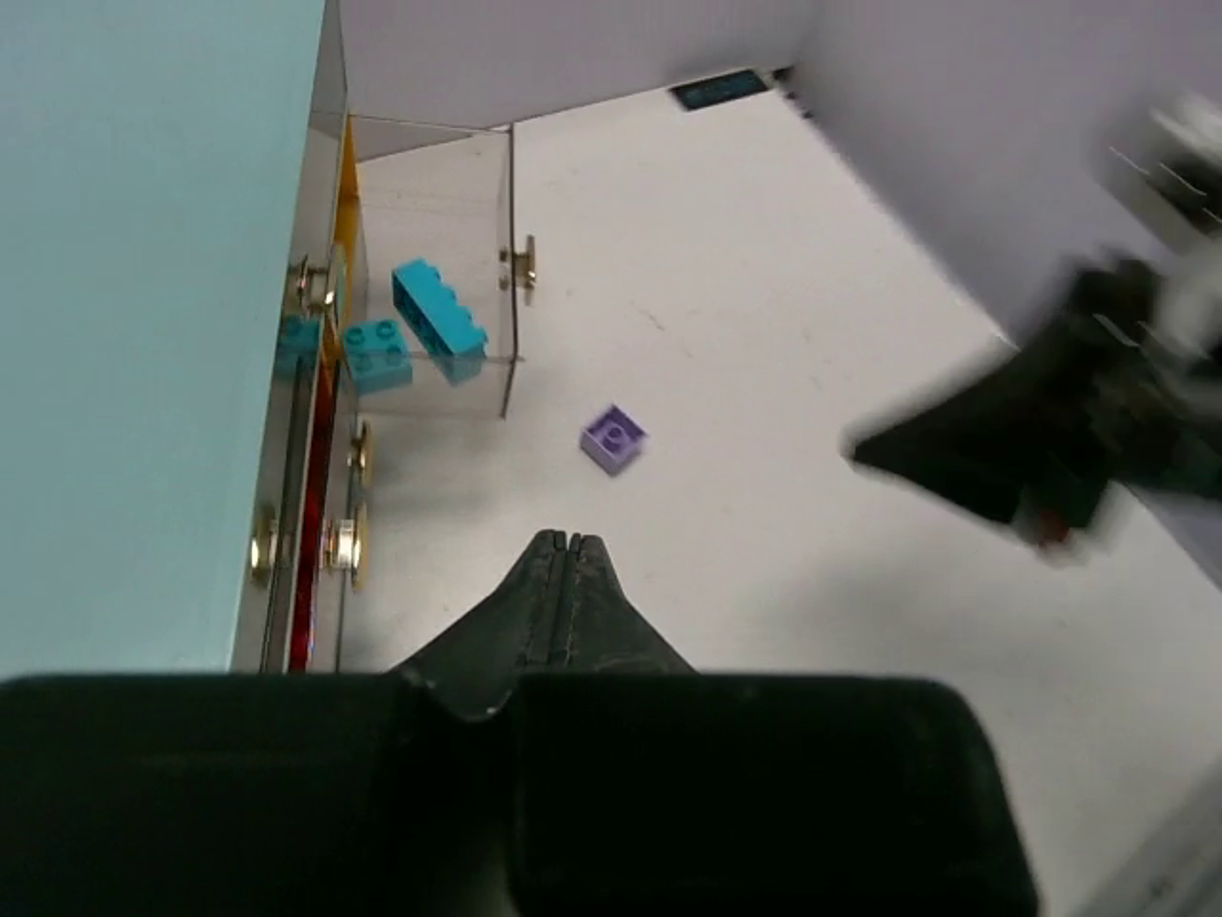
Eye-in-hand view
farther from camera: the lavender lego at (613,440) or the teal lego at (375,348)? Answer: the lavender lego
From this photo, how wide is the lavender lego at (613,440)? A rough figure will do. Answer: 0.04 m
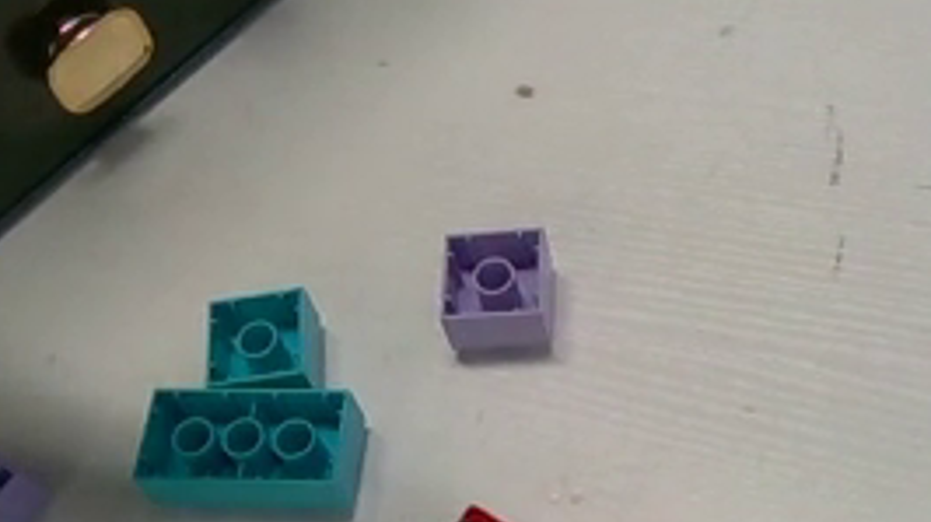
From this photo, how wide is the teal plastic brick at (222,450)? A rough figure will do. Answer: 0.04 m
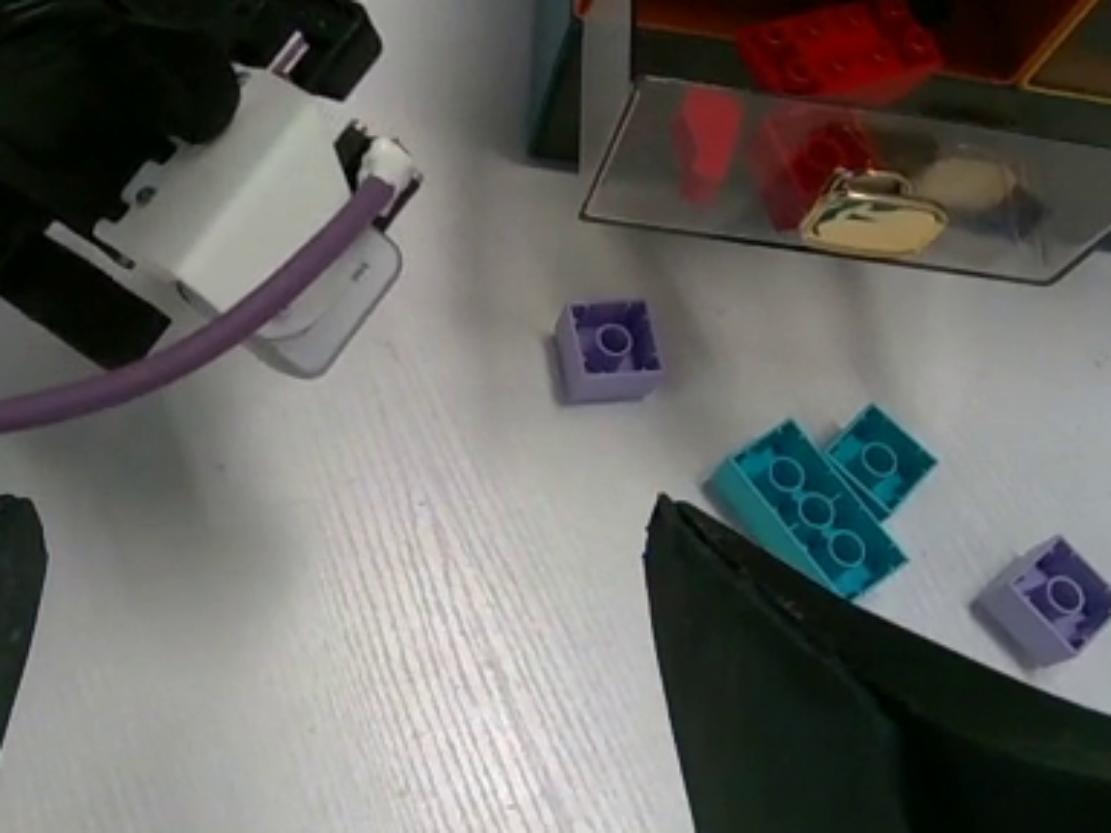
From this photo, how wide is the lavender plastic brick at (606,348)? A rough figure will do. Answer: 0.04 m
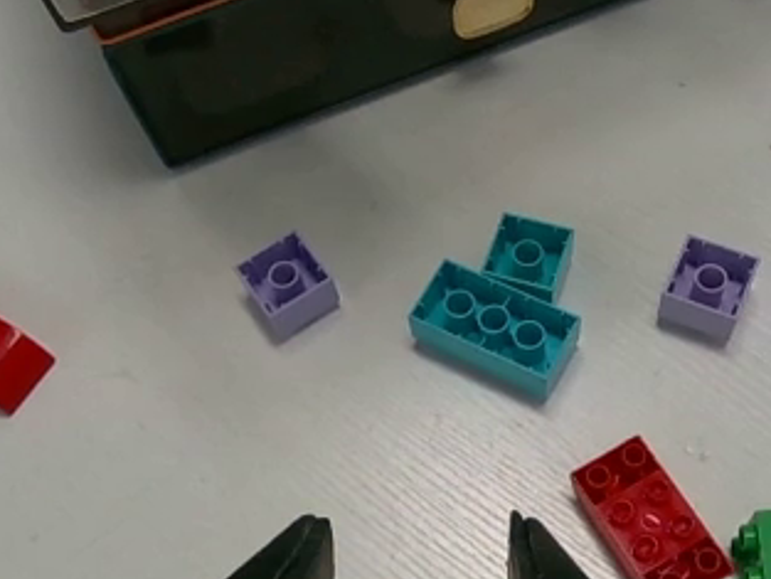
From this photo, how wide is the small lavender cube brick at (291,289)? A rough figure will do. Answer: 0.03 m
